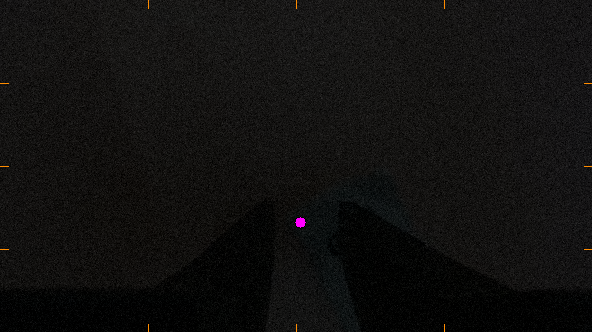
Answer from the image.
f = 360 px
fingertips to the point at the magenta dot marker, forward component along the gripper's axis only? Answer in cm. 0.8 centimeters
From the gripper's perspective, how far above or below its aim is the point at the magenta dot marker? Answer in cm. down 0.8 centimeters
